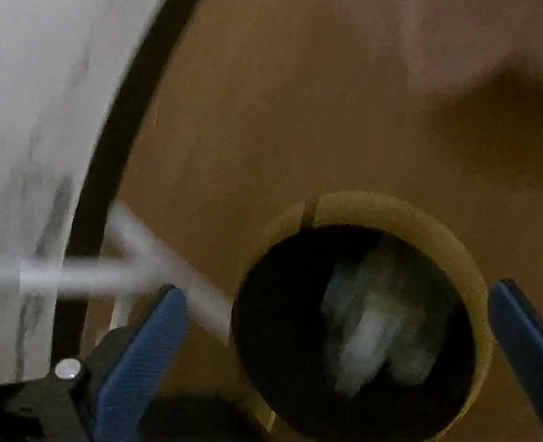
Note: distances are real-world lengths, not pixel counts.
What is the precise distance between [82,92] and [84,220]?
0.313m

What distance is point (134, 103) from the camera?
2.820ft

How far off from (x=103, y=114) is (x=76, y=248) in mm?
341

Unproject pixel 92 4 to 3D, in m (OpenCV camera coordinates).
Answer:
(-0.412, -0.445, 0.662)

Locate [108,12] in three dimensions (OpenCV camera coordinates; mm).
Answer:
(-387, -443, 702)

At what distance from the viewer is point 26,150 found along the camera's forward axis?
0.706 m

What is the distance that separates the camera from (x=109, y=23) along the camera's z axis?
722 millimetres

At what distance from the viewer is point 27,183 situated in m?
0.741

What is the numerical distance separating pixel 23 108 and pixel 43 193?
21.2 cm

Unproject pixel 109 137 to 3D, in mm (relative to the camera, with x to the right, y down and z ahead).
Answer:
(-399, -188, 852)

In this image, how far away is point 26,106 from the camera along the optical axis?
664 mm

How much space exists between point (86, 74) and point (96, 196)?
0.300 metres

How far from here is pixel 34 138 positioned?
2.343ft

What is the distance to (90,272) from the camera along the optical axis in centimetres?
59.0

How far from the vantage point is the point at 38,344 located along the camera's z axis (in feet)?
3.017

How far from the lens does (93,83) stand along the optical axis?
2.529 ft

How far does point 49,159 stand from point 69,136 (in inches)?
2.84
